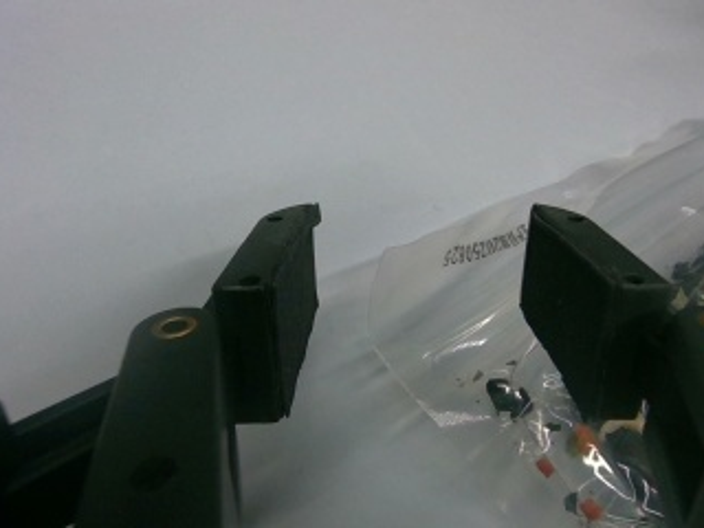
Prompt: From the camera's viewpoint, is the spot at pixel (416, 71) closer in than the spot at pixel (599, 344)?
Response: No.

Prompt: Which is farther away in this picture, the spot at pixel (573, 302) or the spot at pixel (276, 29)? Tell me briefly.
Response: The spot at pixel (276, 29) is further.

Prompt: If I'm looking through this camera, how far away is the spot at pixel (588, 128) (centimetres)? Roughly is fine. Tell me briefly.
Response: I'd say 19 cm.

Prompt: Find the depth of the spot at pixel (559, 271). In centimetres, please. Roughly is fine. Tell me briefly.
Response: Approximately 9 cm.

